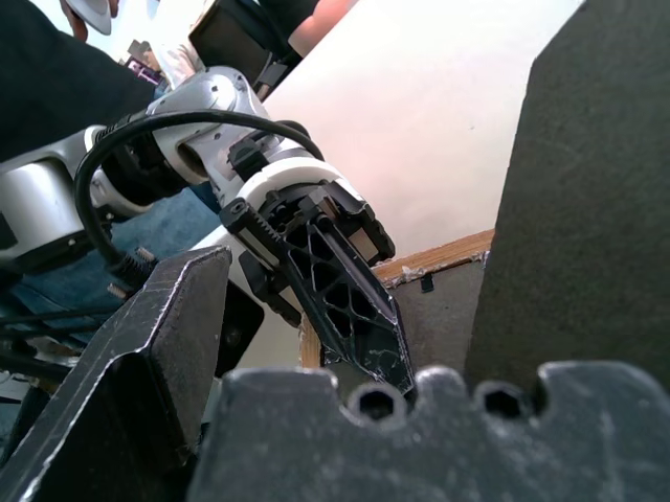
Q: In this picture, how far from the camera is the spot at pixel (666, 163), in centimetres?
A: Roughly 7.3 centimetres.
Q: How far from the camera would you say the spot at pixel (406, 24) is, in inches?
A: Roughly 17.5 inches.
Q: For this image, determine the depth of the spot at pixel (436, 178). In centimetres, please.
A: Roughly 28.7 centimetres.
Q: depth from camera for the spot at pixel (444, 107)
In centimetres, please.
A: Roughly 32.6 centimetres.
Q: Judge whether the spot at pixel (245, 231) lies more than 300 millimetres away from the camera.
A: Nope.
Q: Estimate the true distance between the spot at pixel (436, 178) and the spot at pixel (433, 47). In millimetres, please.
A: Roughly 171 millimetres.
